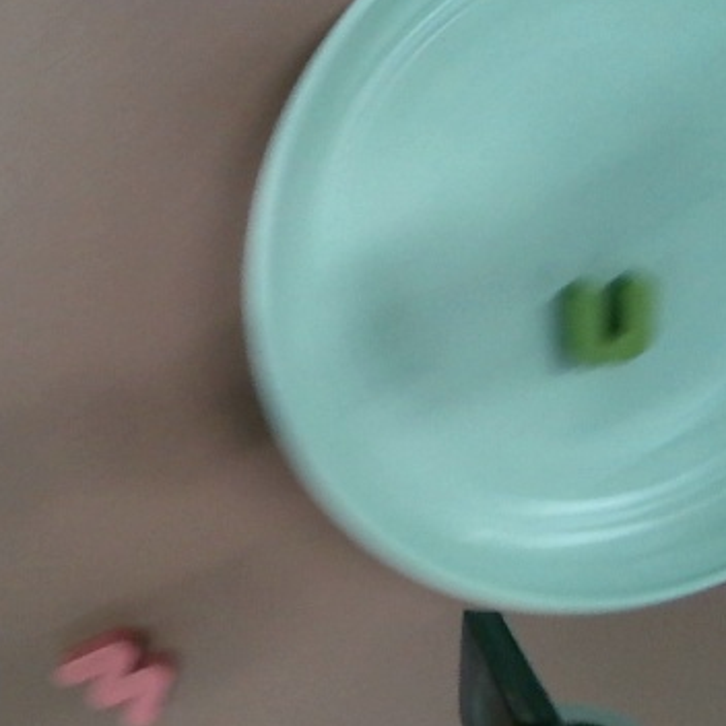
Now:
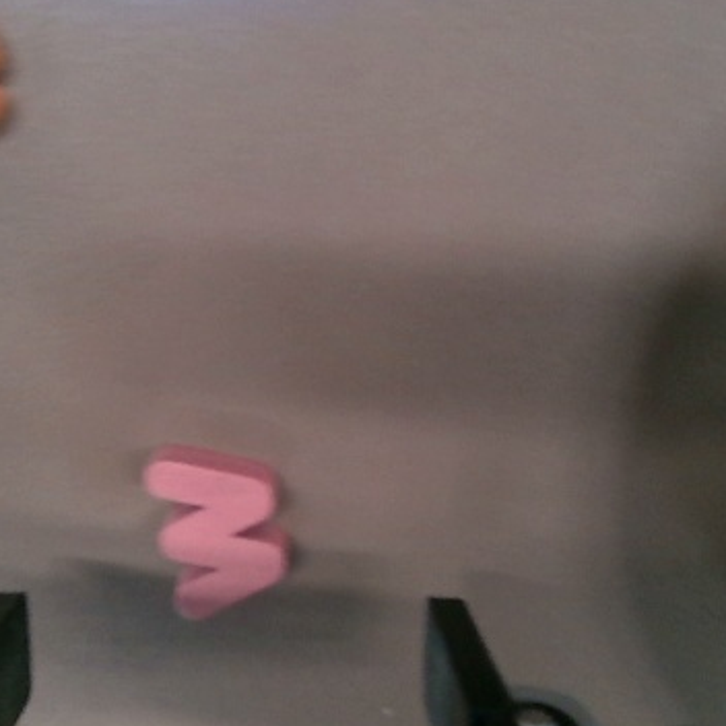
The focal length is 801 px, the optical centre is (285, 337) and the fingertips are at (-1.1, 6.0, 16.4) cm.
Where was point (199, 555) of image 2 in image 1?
[114, 698]
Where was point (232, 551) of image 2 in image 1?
[132, 684]
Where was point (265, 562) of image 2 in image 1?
[153, 678]
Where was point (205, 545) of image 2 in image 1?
[114, 690]
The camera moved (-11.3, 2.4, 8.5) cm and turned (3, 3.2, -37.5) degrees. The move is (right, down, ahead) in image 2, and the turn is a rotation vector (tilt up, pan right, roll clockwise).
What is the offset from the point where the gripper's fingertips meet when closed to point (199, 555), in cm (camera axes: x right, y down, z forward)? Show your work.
Same point in image 1: (114, 698)
Lens distortion: small
Without the rotation = (114, 698) rotated by (-3, -3.2, 37.5) degrees = (-141, 552)
Disparity in x = -141 - 199 = -340 px
Pixels from centre = -141 - 285 = -426 px
Depth = (focal length * move right - pixels from centre * move ahead) / disparity = (801 * (-11.3) - (-426) * 8.5) / (-340) = (-9051.3 - (-3621)) / (-340) = -5430.3 / (-340) = 16.0 cm
Right of the camera = (x - centre x) * depth / focal length = (199 - 285) * 16.0 / 801 = -1.7 cm
Down from the camera = (y - centre y) * depth / focal length = (555 - 337) * 16.0 / 801 = 4.4 cm
Offset = (right, down, depth) - fingertips = (-1.7, 4.4, 16.0) - (-1.1, 6.0, 16.4) = (-0.6, -1.6, -0.4) cm
Is that point where the fingertips would close? maybe
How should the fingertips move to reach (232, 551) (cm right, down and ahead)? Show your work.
Same point in image 1: (132, 684)
Lens distortion: small
Without the rotation = (132, 684) rotated by (-3, -3.2, 37.5) degrees = (-117, 552)
Disparity in x = -117 - 232 = -349 px
Pixels from centre = -117 - 285 = -402 px
Depth = (focal length * move right - pixels from centre * move ahead) / disparity = (801 * (-11.3) - (-402) * 8.5) / (-349) = (-9051.3 - (-3417)) / (-349) = -5634.3 / (-349) = 16.1 cm
Right of the camera = (x - centre x) * depth / focal length = (232 - 285) * 16.1 / 801 = -1.1 cm
Down from the camera = (y - centre y) * depth / focal length = (551 - 337) * 16.1 / 801 = 4.3 cm
Offset = (right, down, depth) - fingertips = (-1.1, 4.3, 16.1) - (-1.1, 6.0, 16.4) = (0.0, -1.7, -0.3) cm
Is that point where the fingertips would close? maybe
